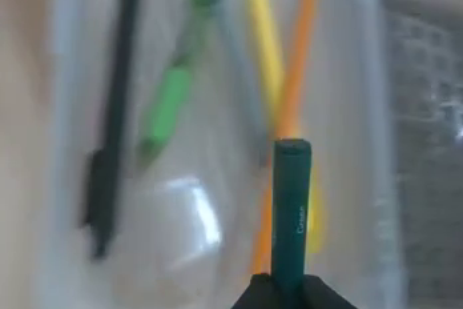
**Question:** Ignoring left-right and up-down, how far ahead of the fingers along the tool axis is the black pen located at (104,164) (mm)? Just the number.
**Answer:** 67

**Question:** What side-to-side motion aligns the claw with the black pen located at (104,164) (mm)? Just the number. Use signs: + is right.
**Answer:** -63

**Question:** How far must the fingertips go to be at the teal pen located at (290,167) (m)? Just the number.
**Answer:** 0.036

